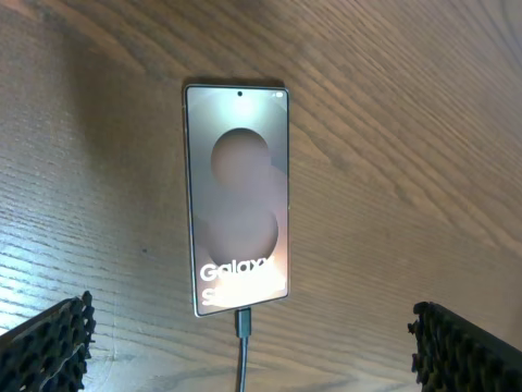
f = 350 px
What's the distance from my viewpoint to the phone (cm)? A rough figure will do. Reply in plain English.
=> The camera is 24cm from the phone.
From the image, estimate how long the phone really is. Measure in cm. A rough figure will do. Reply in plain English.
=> 16cm, roughly.
